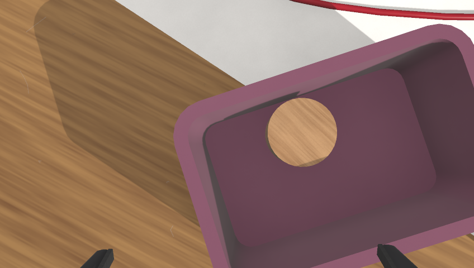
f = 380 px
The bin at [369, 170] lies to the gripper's right.
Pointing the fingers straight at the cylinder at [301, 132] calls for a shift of 1.5 in right and 0.6 in up.
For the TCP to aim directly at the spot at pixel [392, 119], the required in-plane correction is 4.4 in right and 0.5 in up.
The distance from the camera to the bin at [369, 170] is 11.1 in.
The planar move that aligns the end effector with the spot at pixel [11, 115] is 7.1 in left and 0.4 in up.
